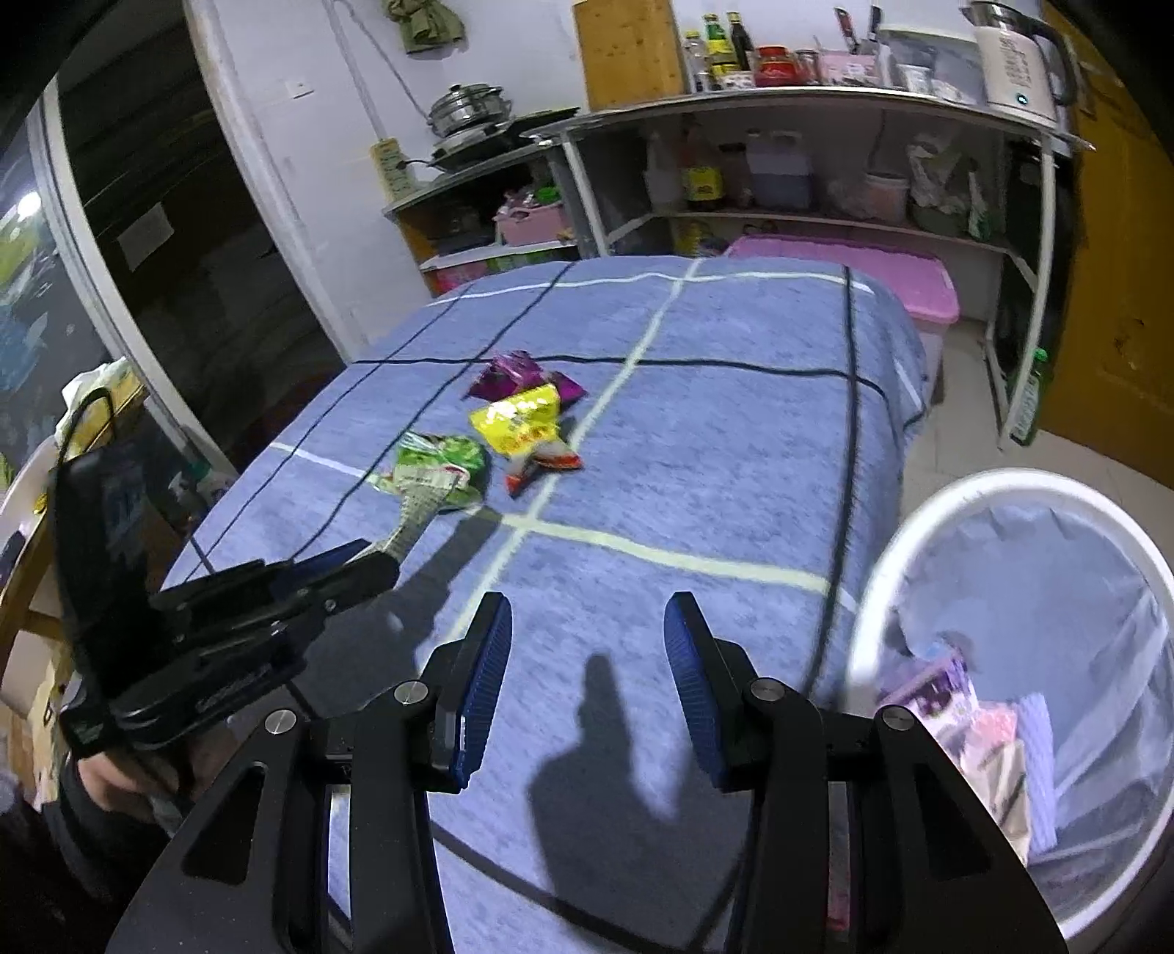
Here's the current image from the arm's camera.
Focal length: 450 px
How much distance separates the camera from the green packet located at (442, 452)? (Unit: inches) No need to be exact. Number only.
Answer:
11
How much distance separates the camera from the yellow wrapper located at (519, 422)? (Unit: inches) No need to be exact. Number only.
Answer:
10
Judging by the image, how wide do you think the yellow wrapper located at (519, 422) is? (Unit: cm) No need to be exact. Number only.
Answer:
5
